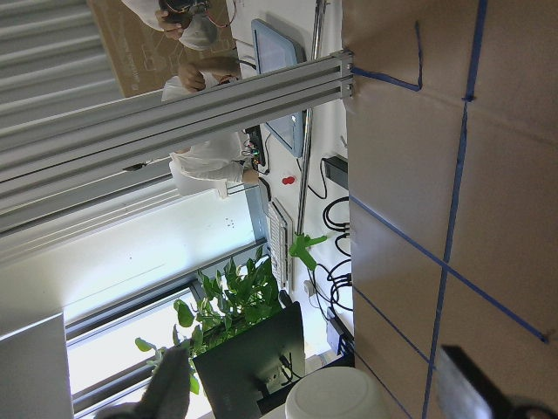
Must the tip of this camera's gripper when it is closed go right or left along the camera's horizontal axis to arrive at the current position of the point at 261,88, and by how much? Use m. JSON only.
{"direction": "left", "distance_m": 0.038}

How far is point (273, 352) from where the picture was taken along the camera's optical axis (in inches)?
45.59

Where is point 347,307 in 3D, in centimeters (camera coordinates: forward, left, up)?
(109.8, -18.0, -26.6)

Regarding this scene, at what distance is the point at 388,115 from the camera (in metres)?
0.58

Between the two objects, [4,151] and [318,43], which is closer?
[4,151]

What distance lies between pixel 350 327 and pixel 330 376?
3.186 feet

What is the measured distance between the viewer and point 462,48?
435mm

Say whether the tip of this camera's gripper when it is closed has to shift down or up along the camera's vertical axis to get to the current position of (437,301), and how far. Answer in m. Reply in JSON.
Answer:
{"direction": "down", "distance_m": 0.089}

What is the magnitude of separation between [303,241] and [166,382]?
96.2 centimetres

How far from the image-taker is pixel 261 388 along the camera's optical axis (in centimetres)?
121.6

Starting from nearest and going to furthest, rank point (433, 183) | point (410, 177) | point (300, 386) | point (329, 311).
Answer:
point (300, 386), point (433, 183), point (410, 177), point (329, 311)

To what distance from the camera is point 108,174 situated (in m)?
0.51

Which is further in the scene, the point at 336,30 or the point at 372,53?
the point at 336,30

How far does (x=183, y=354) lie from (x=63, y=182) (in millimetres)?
426

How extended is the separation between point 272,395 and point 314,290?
35.6 centimetres

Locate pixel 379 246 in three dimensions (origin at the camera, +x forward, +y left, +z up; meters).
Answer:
(0.740, -0.180, -0.068)

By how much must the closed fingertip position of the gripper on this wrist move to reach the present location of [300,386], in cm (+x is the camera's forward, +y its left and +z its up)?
(13.1, -0.2, -6.9)

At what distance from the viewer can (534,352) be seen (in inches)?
19.70

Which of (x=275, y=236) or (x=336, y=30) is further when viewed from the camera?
(x=275, y=236)

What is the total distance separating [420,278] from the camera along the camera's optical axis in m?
0.66

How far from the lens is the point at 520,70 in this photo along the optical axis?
1.270 ft

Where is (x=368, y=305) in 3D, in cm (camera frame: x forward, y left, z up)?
(87.6, -18.9, -20.6)

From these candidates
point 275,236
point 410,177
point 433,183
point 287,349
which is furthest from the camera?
point 275,236

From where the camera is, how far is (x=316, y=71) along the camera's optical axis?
1.913ft

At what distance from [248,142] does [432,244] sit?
34.84 inches

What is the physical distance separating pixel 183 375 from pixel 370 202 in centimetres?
61.0

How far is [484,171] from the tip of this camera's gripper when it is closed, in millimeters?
394
